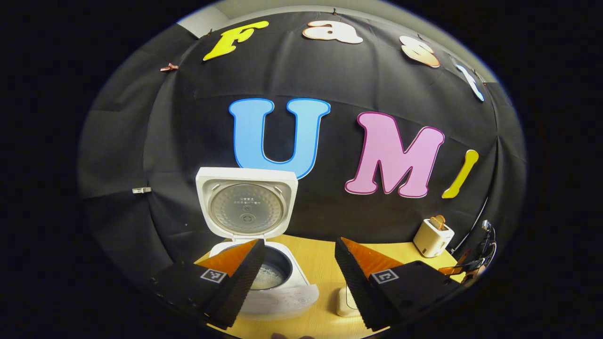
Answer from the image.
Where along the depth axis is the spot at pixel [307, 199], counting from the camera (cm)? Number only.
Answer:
53.1
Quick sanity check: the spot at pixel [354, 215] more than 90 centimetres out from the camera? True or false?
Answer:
false
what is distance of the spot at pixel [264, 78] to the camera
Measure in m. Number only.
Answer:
0.415
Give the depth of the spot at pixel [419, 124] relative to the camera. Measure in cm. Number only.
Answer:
37.0
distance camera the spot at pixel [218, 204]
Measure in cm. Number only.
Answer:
33.0
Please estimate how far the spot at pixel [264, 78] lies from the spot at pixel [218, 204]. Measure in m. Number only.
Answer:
0.470
